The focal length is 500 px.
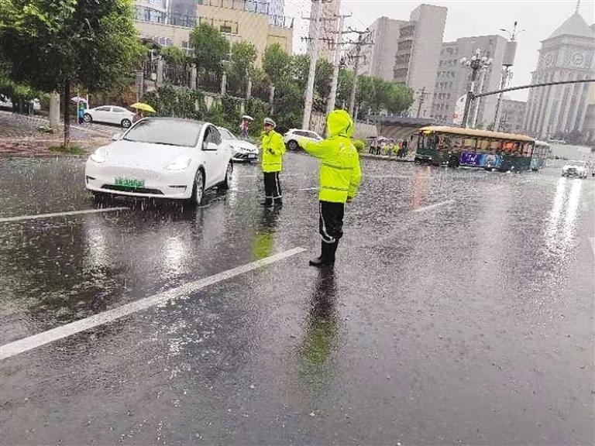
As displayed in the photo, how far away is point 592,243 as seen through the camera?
9469 millimetres

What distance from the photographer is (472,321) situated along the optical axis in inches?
183

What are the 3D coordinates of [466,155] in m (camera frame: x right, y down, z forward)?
(11.98, -4.82, 35.47)

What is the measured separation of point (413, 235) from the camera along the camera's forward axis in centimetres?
838

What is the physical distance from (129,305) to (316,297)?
174cm

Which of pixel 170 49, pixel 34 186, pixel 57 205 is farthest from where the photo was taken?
pixel 170 49

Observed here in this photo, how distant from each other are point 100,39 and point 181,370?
13649 millimetres

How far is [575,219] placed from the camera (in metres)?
12.5

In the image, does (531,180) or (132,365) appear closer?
(132,365)

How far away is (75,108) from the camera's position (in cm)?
3644

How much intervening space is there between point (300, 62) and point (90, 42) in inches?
1781

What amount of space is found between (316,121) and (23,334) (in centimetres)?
5508

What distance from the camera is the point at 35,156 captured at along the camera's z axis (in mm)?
14344

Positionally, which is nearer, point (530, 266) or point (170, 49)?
point (530, 266)

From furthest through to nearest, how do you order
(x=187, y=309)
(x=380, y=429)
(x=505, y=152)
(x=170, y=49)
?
1. (x=170, y=49)
2. (x=505, y=152)
3. (x=187, y=309)
4. (x=380, y=429)

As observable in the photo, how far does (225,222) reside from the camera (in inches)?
314

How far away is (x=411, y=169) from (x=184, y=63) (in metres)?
26.0

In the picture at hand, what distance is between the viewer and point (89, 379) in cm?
307

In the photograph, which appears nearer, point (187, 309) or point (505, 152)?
point (187, 309)

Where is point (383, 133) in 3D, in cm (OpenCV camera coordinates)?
(1116, -1167, 6506)

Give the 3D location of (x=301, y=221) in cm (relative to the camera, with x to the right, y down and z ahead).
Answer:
(7, -2, 859)

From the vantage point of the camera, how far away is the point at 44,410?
2719mm

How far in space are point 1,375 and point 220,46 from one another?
179 ft
